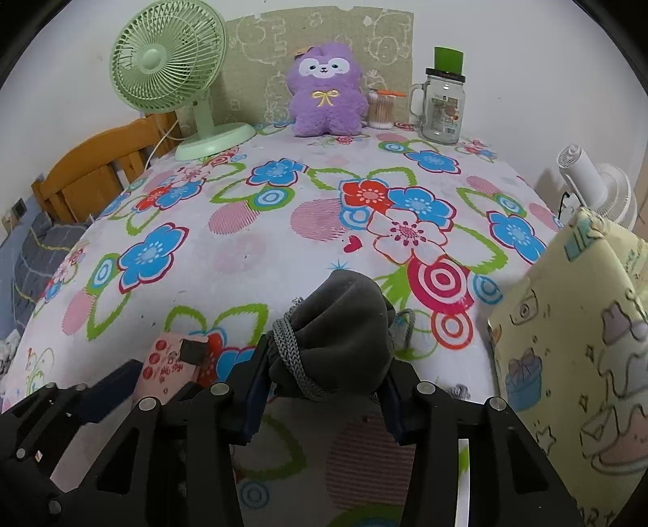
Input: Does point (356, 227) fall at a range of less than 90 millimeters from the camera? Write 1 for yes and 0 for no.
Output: 0
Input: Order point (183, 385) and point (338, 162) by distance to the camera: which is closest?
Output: Point (183, 385).
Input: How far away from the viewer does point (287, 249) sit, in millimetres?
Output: 195 millimeters.
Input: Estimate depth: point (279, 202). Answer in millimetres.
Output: 242 millimeters.
